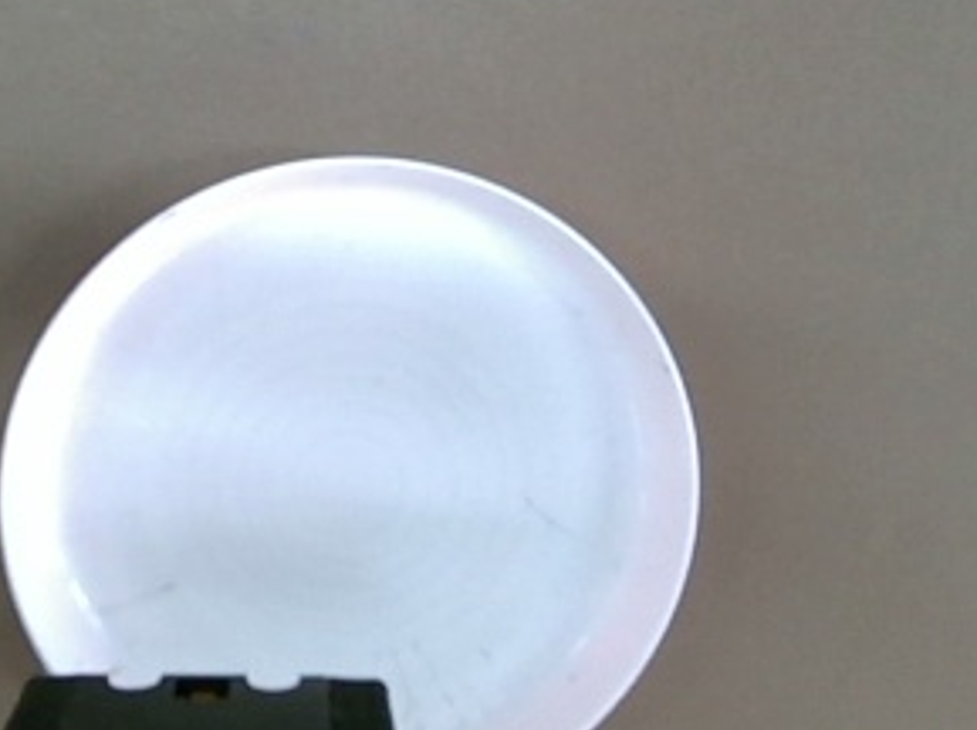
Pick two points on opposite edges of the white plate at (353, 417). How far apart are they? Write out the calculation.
Actual span ≈ 18.5 cm
Opposite edges: (42, 343), (684, 577)
Span in pixels = √((684 − 42)² + (577 − 343)²) = 683 px
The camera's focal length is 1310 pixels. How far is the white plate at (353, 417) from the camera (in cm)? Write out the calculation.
Distance from the camera = focal length × actual span / span in pixels = 1310 × 18.5 / 683 = 35.5 cm
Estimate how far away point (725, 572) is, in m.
0.374
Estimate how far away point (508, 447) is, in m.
0.360
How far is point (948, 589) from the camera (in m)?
0.378
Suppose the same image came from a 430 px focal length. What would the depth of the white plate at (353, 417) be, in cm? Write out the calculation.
Distance from the camera = focal length × actual span / span in pixels = 430 × 18.5 / 683 = 11.6 cm
